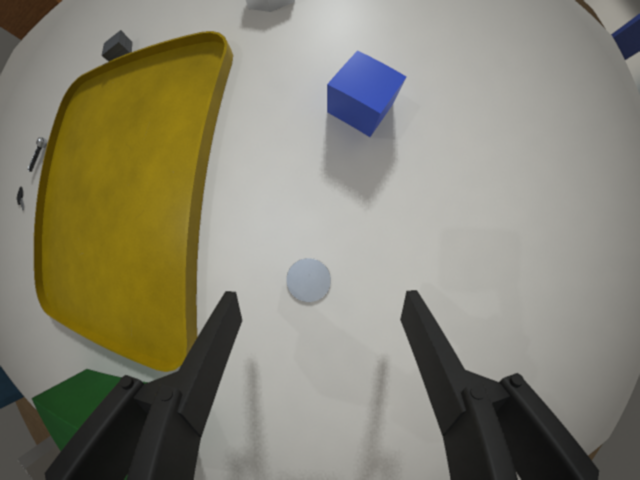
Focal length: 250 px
**I wonder if the coin seen at (308, 280) is further away from the camera than the cube seen at (363, 92).**
yes

**Depth estimate for the tray seen at (130, 198), please.**
0.134 m

**Say the depth of the spot at pixel (74, 120).**
0.136 m

